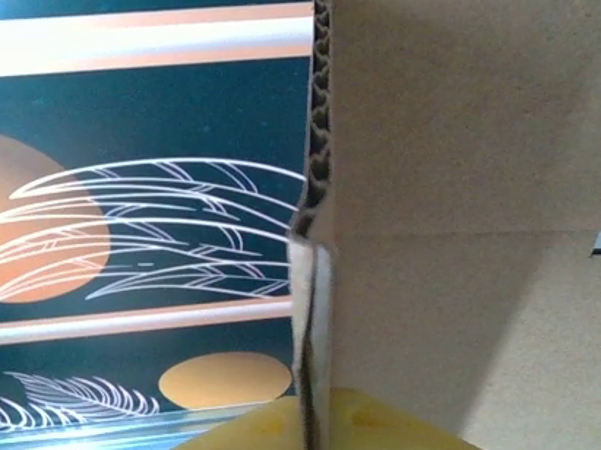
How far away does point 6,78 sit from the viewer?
42.1 cm

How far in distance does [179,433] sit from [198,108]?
55.0 cm

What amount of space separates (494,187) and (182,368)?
0.663 m

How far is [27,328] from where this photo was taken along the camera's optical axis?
648 millimetres

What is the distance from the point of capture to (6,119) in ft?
1.463

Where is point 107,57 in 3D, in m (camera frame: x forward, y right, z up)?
(0.418, -0.140, 0.122)

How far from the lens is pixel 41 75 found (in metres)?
0.422

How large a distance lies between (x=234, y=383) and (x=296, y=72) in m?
0.494

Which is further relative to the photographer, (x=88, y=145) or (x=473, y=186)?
(x=88, y=145)

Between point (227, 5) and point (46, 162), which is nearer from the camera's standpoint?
point (227, 5)

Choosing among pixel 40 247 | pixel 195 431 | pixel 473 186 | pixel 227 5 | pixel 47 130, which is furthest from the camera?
pixel 195 431

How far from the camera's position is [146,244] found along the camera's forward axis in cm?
57.0

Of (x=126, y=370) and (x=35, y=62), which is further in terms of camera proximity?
(x=126, y=370)

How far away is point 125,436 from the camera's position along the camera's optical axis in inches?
32.70

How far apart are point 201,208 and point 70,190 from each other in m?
0.115

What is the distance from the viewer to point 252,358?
753mm

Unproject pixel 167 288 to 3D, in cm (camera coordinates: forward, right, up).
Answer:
(62.5, -14.3, -6.8)

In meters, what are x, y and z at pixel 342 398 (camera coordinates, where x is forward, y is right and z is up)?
(0.087, 0.006, -0.026)

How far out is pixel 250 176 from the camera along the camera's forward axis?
52.0 centimetres

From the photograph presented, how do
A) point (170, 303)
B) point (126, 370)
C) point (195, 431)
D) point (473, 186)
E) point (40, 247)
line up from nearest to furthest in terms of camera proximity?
1. point (473, 186)
2. point (40, 247)
3. point (170, 303)
4. point (126, 370)
5. point (195, 431)

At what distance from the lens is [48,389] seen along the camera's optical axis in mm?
751

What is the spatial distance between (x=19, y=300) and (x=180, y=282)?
16.9 cm
